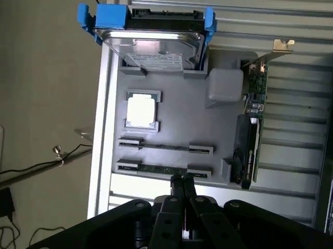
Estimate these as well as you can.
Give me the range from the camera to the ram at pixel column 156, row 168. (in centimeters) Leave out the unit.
31.5

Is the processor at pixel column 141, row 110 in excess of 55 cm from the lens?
No

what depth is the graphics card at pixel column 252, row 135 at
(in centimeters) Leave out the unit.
24.0

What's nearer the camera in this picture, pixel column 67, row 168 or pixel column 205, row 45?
pixel column 205, row 45

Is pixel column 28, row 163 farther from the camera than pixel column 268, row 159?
Yes

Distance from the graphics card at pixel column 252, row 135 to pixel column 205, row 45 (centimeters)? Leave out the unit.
11.9

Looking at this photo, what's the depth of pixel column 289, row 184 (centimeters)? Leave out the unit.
31.7

